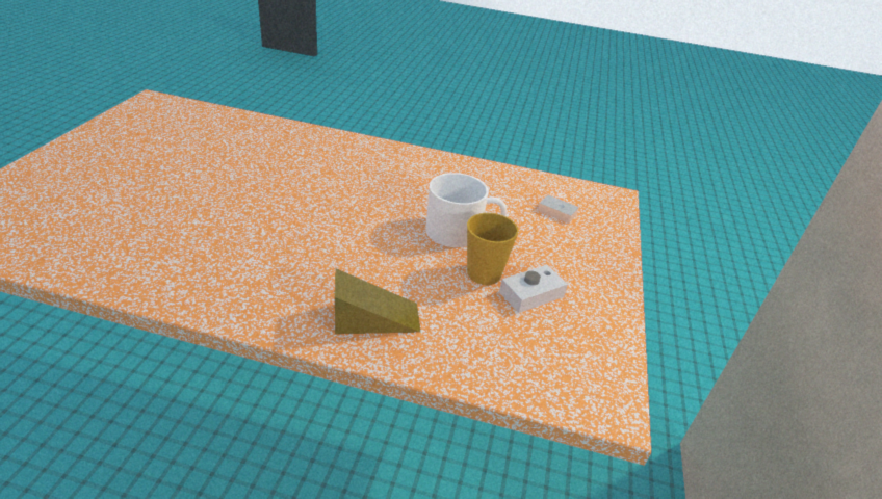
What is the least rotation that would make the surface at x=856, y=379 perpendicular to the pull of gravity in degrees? About 90°
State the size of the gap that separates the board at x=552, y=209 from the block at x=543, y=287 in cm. About 17.6 centimeters
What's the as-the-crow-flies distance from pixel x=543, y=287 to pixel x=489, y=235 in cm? About 12.0 centimeters
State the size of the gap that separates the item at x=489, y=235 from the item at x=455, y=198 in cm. About 3.4 centimeters
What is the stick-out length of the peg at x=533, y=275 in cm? About 0.9 centimeters
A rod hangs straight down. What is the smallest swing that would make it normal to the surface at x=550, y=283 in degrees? About 1°
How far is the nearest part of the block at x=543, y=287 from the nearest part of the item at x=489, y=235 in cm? About 1.6 centimeters
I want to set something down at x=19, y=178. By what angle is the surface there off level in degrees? About 0°
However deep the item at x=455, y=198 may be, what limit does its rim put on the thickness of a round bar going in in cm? About 9.2 centimeters
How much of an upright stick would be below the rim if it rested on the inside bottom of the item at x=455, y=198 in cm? About 8.4 centimeters
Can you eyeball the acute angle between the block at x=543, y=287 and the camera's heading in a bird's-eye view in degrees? About 56°
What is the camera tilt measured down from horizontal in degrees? About 37°
